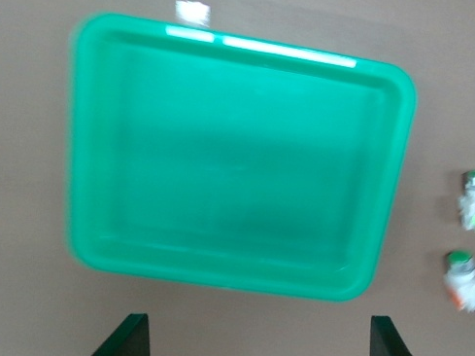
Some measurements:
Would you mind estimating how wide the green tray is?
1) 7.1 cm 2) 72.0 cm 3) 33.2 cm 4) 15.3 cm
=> 3) 33.2 cm
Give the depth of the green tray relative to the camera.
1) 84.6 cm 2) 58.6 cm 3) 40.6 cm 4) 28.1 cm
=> 3) 40.6 cm
